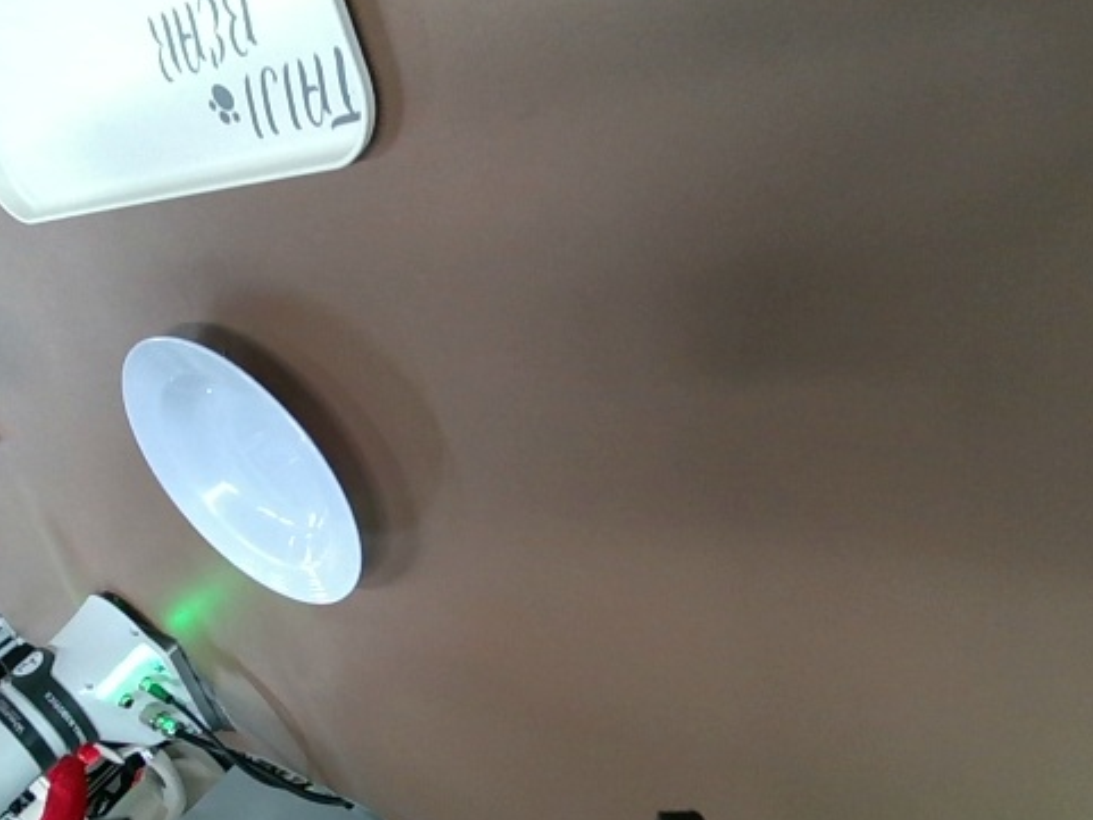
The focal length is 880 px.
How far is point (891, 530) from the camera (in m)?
0.355
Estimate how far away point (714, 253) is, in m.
0.330
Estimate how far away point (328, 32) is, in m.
0.371
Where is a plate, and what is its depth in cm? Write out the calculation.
Location: (228, 450)
Opposite edges: (140, 343), (343, 596)
Apparent size = sqrt((343 - 140)^2 + (596 - 343)^2) = 324 px
True size ≈ 21.5 cm
Depth = focal length * true size / apparent size = 880 * 21.5 / 324 = 58.4 cm
